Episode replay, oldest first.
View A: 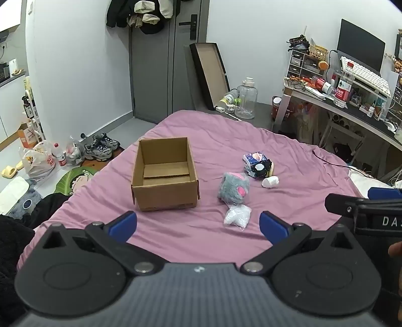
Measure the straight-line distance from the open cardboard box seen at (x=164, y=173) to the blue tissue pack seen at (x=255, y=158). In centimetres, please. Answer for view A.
31.2
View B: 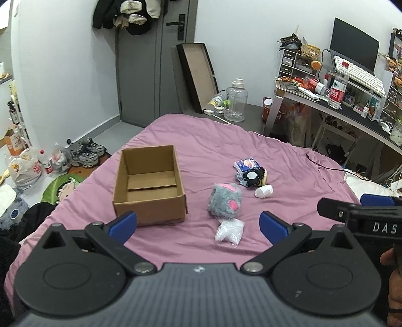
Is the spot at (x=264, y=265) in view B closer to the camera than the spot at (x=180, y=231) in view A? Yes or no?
yes
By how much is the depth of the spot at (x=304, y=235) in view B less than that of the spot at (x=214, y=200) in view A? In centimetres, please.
42.4
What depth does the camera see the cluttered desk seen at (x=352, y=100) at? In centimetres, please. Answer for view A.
80.6
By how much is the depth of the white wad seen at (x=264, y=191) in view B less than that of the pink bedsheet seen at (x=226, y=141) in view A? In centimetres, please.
26.6
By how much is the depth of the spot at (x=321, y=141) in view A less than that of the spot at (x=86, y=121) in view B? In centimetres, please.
40.1
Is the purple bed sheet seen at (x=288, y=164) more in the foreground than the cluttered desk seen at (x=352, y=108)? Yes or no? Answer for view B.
yes
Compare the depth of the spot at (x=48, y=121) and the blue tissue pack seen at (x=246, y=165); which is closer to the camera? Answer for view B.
blue tissue pack seen at (x=246, y=165)
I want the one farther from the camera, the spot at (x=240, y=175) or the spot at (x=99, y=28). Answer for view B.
spot at (x=99, y=28)
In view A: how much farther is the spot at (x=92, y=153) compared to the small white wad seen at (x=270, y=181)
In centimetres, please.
75.9
